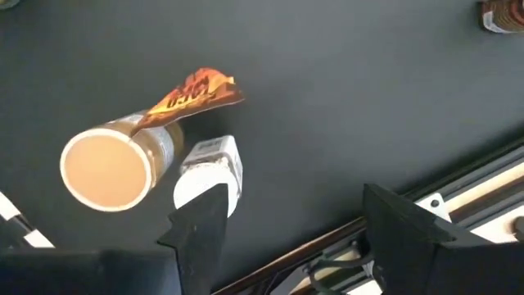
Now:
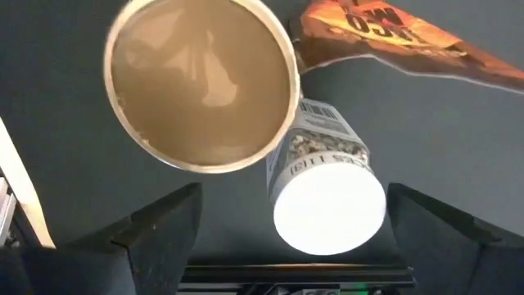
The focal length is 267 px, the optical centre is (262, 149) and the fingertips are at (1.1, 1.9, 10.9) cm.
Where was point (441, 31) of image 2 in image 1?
[222, 77]
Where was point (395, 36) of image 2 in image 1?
[189, 99]
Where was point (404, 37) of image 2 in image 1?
[195, 96]
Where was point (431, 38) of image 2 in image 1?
[212, 87]
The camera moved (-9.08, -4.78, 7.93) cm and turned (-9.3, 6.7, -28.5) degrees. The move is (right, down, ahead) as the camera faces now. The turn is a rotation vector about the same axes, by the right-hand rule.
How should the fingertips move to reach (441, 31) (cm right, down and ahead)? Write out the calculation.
Match in image 1: (222, 77)
Lens distortion: small
With the camera's turn undone = (222, 77) rotated by (9.3, -6.7, 28.5) degrees = (241, 8)
Disparity in x = 241 - 441 = -200 px
Pixels from centre = 241 - 262 = -21 px
Depth = (focal length * move right - pixels from centre * move ahead) / disparity = (267 * (-9.08) - (-21) * 7.93) / (-200) = (-2424.36 - (-166.53)) / (-200) = -2257.83 / (-200) = 11.3 cm
Right of the camera = (x - centre x) * depth / focal length = (441 - 262) * 11.3 / 267 = 7.6 cm
Down from the camera = (y - centre y) * depth / focal length = (31 - 149) * 11.3 / 267 = -5.0 cm
From the fingertips = (right, down, depth) - fingertips = (7.6, -5.0, 11.3) - (1.1, 1.9, 10.9) = (6.5, -6.9, 0.4) cm
Is that point where the fingertips would close? no
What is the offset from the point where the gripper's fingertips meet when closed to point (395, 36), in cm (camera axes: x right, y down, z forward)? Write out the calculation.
Match in image 1: (189, 99)
Lens distortion: small
With the camera's turn undone = (189, 99) rotated by (9.3, -6.7, 28.5) degrees = (198, 11)
Disparity in x = 198 - 395 = -197 px
Pixels from centre = 198 - 262 = -64 px
Depth = (focal length * move right - pixels from centre * move ahead) / disparity = (267 * (-9.08) - (-64) * 7.93) / (-197) = (-2424.36 - (-507.52)) / (-197) = -1916.84 / (-197) = 9.7 cm
Right of the camera = (x - centre x) * depth / focal length = (395 - 262) * 9.7 / 267 = 4.8 cm
Down from the camera = (y - centre y) * depth / focal length = (36 - 149) * 9.7 / 267 = -4.1 cm
From the fingertips = (right, down, depth) - fingertips = (4.8, -4.1, 9.7) - (1.1, 1.9, 10.9) = (3.7, -6.0, -1.2) cm
Is that point where the fingertips would close? no
